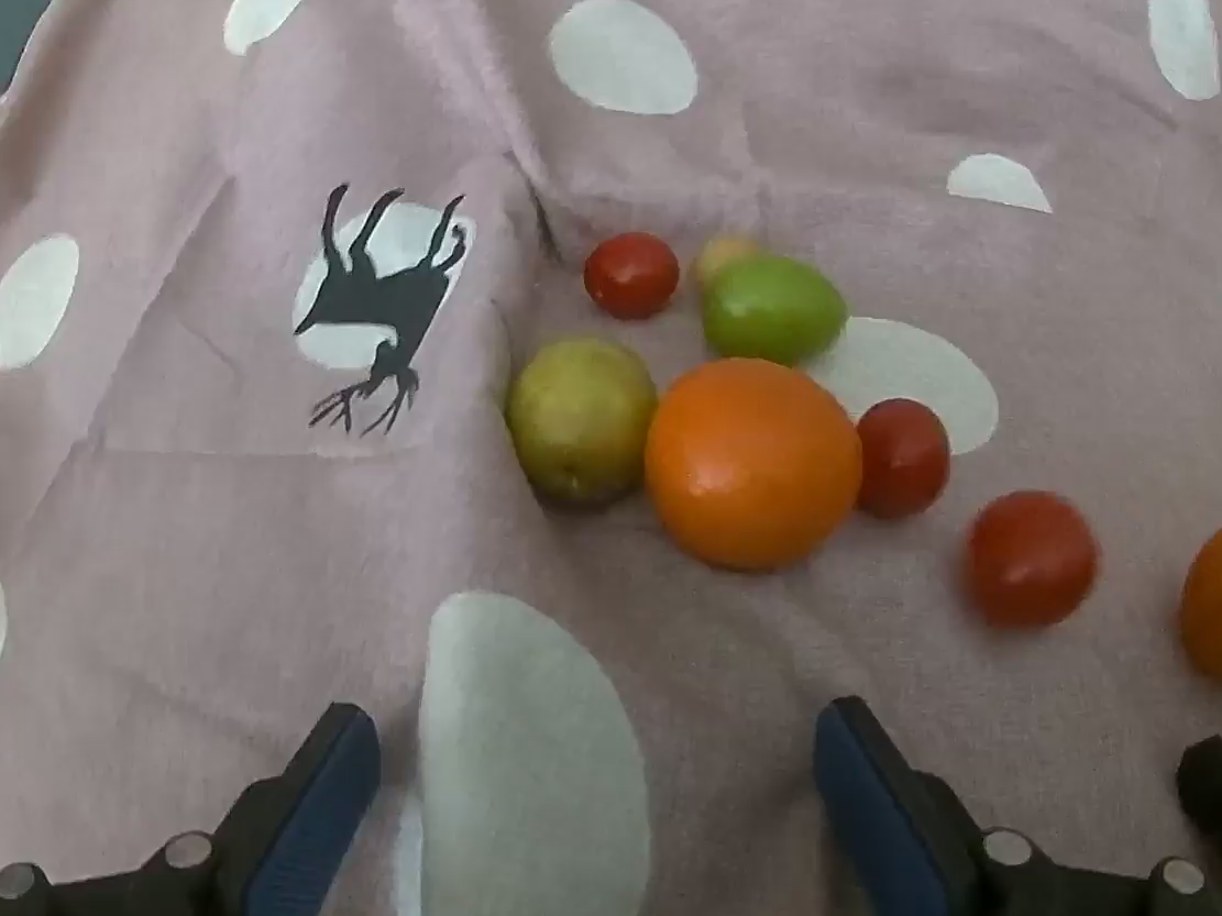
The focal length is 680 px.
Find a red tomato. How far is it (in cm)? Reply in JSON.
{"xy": [631, 272], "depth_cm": 19.8}
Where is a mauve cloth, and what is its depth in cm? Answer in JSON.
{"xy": [155, 564], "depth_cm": 14.5}
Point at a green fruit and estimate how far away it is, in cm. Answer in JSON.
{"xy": [772, 306], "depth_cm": 17.4}
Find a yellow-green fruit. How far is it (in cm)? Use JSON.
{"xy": [723, 251], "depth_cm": 18.5}
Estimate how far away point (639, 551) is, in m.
0.14
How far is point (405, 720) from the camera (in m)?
0.12
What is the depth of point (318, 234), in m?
0.21
